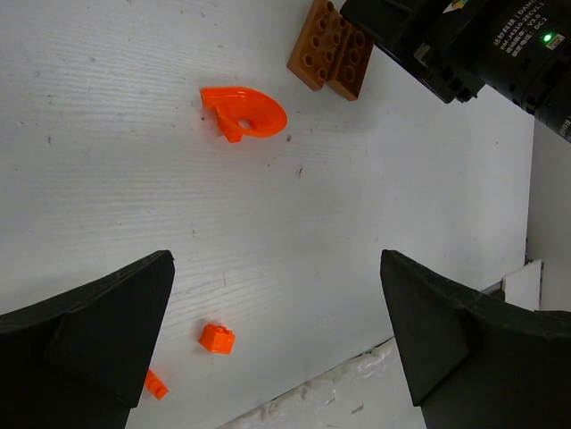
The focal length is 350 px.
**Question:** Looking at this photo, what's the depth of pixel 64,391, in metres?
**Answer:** Pixel 64,391 sits about 0.079 m away.

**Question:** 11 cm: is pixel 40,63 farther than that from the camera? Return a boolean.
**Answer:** True

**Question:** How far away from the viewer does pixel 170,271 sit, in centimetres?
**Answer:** I'd estimate 14.9 cm.

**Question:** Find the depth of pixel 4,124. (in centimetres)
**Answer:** The camera is 15.9 cm from pixel 4,124.

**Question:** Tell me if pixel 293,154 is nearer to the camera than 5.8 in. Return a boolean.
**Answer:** False

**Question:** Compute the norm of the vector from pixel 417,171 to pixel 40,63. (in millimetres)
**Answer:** That's roughly 340 mm.

